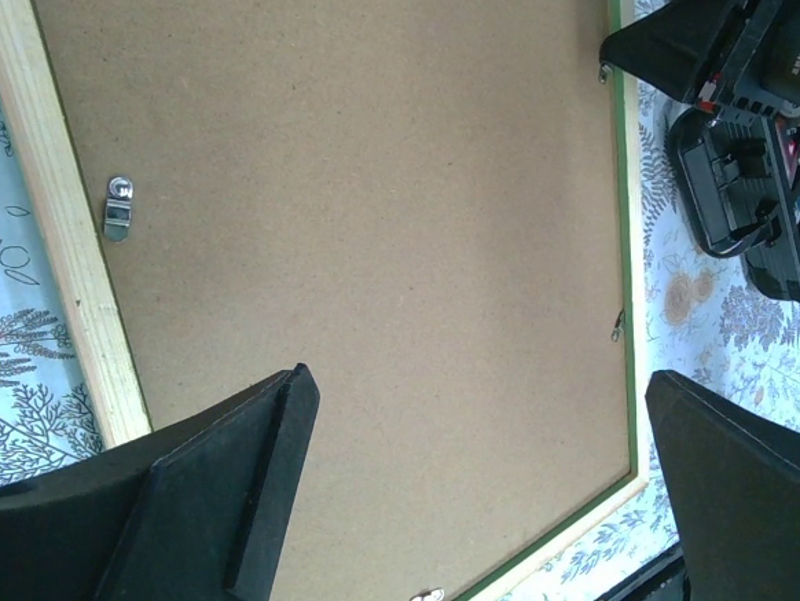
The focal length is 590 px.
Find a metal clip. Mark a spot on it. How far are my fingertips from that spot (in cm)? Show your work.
Where the fingertips would meet: at (479, 376), depth ≈ 14.9 cm
Metal clip: at (118, 200), depth ≈ 21.5 cm
Ahead = object depth - fingertip depth = 21.5 - 14.9 = 6.6 cm
Right of the fingertips ≈ -13.3 cm
Down from the fingertips ≈ -5.6 cm
Straight-line distance = √(ahead² + right² + down²) = √(6.6² + (-13.3)² + (-5.6)²) = 15.9 cm
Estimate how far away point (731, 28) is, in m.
0.303
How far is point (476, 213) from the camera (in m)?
0.327
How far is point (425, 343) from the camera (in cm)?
31.8
